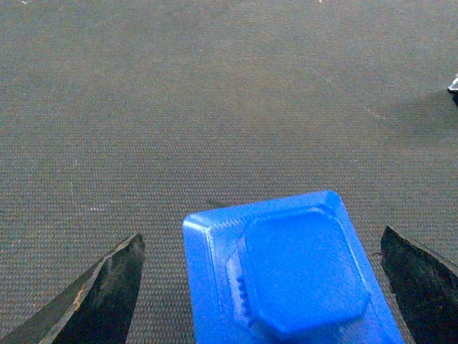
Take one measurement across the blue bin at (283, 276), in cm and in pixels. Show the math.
Physical size ≈ 4.6 cm
Endpoints: (190, 287), (370, 266)
Size in the image = √((370 - 190)² + (287 - 266)²) = 181 px
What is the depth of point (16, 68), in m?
0.218
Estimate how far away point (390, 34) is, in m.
0.261
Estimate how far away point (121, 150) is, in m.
0.178
